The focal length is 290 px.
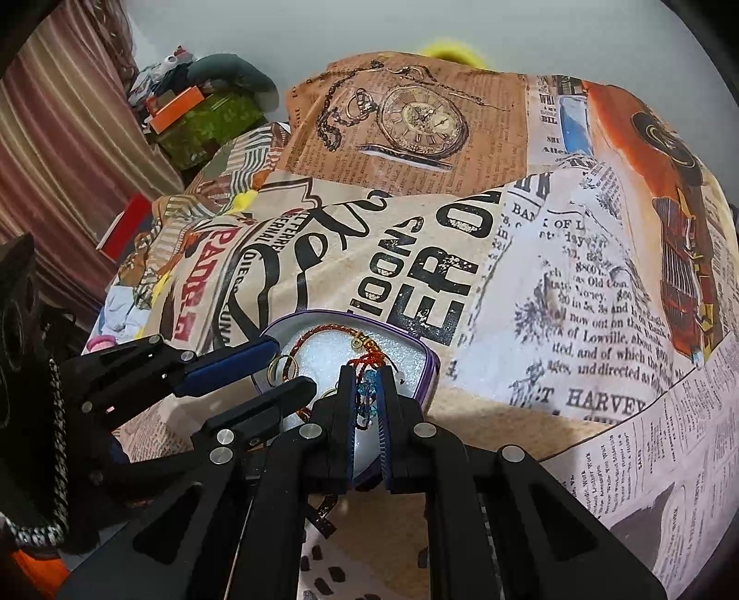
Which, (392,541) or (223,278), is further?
(223,278)

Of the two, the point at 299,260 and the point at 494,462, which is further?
the point at 299,260

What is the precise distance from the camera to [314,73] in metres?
1.020

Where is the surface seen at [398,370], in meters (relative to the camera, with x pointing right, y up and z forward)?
(0.019, -0.032, 0.139)

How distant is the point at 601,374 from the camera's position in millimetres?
104

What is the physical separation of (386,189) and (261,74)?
1347 millimetres

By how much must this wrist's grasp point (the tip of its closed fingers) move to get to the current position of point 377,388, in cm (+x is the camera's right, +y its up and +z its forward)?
(0.6, 0.3, -1.9)

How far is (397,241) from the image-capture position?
19.4cm

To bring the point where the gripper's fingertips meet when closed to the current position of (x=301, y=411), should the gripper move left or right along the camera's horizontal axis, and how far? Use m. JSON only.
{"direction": "left", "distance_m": 0.033}

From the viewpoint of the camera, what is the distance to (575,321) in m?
0.131

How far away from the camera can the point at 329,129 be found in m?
0.345

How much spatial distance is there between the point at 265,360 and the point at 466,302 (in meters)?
0.119

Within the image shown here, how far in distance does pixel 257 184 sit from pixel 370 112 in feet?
1.560

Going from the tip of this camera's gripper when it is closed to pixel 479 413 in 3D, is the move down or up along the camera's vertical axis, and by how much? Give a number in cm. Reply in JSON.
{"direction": "down", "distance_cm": 2.0}

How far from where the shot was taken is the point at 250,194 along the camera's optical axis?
1.443 ft

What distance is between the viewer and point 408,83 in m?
0.331

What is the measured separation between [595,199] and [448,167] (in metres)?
0.198

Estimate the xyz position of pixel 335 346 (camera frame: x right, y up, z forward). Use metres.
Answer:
(-0.014, -0.023, 0.157)

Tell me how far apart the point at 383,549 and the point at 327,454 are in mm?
74

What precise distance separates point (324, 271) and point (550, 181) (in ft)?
0.671

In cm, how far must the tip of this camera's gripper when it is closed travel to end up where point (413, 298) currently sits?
6.7

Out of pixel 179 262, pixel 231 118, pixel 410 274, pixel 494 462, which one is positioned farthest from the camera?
pixel 231 118

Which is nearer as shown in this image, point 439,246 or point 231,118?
point 439,246

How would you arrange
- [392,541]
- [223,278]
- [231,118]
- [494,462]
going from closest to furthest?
[494,462], [392,541], [223,278], [231,118]

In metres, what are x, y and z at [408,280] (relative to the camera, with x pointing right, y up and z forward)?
(0.030, 0.016, 0.178)

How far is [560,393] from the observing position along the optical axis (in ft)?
0.374

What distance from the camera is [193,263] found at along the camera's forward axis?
24.3cm
